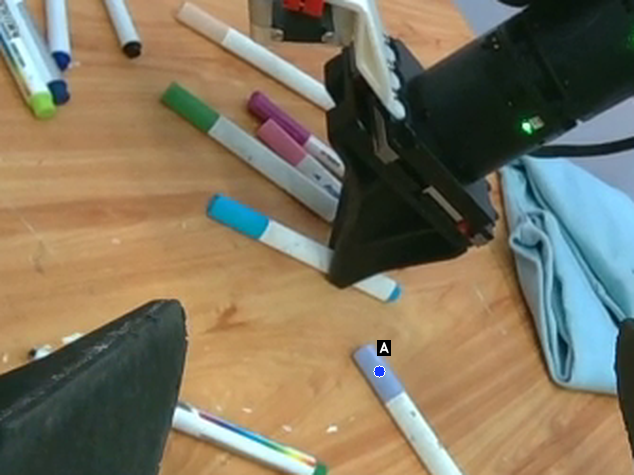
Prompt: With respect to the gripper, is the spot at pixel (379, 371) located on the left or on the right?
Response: left

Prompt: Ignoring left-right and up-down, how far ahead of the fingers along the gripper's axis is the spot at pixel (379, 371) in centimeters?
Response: ~11.0 centimetres

